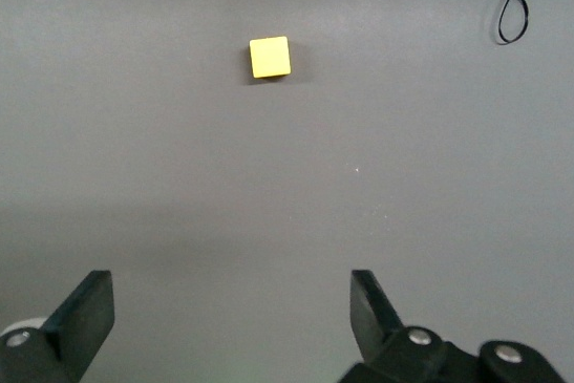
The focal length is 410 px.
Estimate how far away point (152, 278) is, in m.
0.660
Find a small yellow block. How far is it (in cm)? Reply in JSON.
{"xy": [270, 52], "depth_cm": 54.5}
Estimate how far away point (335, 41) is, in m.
0.586
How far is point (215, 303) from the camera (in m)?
0.660
